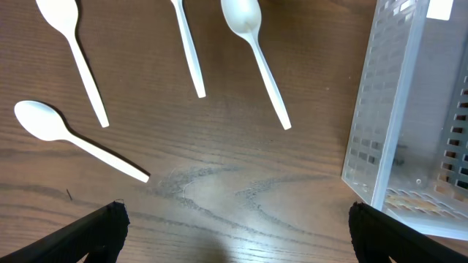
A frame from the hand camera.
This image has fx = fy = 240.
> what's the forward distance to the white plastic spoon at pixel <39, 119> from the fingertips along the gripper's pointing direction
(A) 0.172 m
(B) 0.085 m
A
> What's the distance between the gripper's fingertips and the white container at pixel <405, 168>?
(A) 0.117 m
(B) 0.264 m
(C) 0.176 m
B
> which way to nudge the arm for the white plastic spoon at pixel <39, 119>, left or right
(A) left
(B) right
A
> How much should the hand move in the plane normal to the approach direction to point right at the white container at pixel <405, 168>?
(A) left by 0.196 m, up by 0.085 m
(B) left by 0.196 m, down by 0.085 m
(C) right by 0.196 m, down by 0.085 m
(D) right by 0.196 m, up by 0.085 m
C
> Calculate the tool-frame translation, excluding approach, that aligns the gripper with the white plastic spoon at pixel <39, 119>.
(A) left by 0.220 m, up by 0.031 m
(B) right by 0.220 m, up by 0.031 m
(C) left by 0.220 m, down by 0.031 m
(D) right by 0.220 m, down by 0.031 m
C
